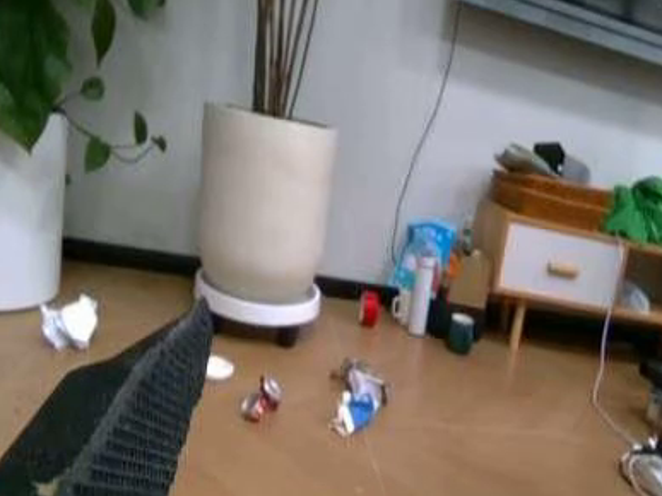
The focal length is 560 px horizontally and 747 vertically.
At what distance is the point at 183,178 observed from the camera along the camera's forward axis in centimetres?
203.0

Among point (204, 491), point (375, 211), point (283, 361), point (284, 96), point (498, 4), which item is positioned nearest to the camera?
point (204, 491)

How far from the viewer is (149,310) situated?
1728 millimetres

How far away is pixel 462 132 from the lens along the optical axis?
209.2 cm

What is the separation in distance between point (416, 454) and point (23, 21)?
118.5 centimetres

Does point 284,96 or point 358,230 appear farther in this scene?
point 358,230

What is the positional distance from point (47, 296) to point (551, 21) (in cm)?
174.7

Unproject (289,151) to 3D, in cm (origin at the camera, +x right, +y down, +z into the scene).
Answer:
(-10.5, -19.2, 153.5)

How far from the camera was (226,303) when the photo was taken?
158.9cm

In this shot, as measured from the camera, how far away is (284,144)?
153.0 centimetres

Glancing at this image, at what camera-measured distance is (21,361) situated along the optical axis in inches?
52.82

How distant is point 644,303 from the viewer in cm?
192.7

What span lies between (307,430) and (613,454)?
81.5 cm

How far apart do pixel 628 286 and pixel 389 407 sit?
1144 mm

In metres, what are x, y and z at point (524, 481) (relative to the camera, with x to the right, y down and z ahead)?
(0.440, 0.397, 1.183)

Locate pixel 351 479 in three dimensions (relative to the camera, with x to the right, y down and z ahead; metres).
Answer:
(0.044, 0.356, 1.106)

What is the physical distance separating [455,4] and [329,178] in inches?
30.56

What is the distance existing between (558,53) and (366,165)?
31.82 inches

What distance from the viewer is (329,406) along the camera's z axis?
1367 millimetres

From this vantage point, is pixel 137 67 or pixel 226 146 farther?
pixel 137 67

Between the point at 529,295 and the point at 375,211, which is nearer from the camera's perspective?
the point at 529,295

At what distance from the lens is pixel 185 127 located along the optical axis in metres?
2.008

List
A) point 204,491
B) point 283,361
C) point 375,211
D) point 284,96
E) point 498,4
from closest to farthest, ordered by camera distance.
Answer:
point 204,491, point 283,361, point 284,96, point 498,4, point 375,211
